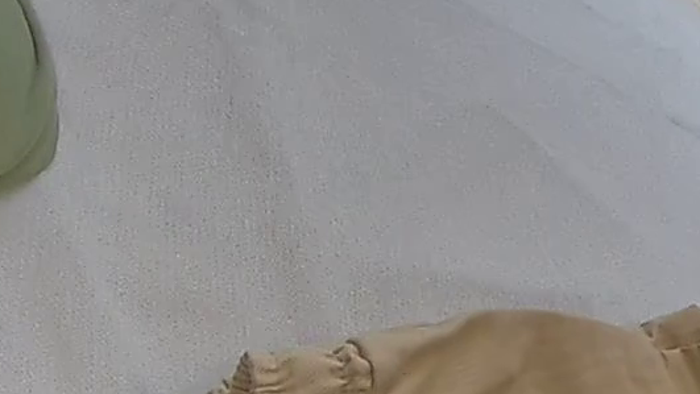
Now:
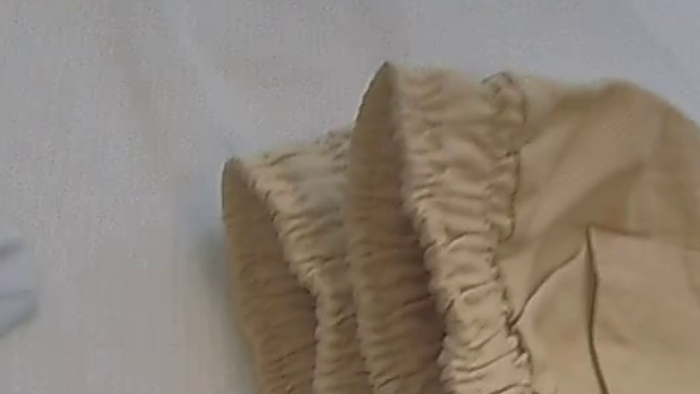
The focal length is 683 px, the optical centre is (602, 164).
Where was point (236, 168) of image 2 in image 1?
out of view
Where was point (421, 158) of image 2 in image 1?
out of view
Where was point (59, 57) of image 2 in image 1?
out of view
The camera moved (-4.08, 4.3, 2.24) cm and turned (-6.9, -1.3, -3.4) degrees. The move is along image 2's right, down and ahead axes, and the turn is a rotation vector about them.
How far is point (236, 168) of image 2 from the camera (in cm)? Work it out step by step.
In image 1: out of view, so can't triangulate
Depth by eye ≈ 13.9 cm
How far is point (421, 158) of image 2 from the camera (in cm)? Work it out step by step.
In image 1: out of view, so can't triangulate
Depth by eye ≈ 13.2 cm
